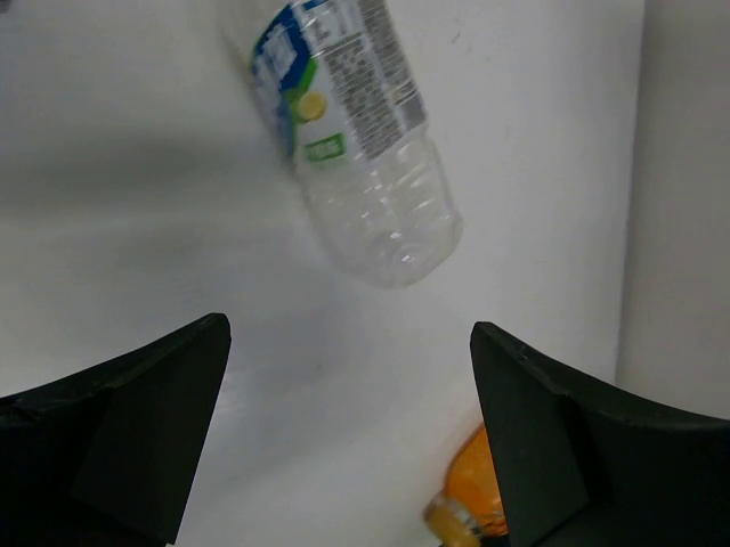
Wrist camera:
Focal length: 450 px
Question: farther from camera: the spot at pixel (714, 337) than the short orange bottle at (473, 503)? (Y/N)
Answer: Y

